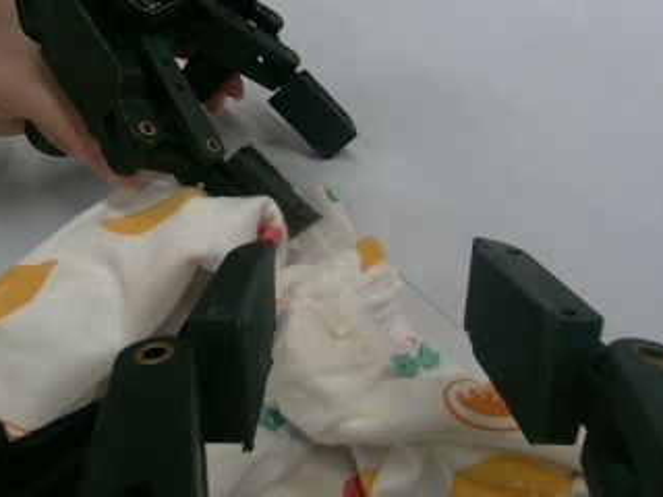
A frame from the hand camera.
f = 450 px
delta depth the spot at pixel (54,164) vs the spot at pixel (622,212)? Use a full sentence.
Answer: The range offset of the spot at pixel (54,164) beyond the spot at pixel (622,212) is 0.068 metres.
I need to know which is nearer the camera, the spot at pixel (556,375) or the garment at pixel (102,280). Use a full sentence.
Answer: Of the spot at pixel (556,375) and the garment at pixel (102,280), the one in front from the camera's view is the spot at pixel (556,375).
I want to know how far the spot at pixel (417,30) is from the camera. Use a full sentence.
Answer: The z-distance from the camera to the spot at pixel (417,30) is 0.279 metres.
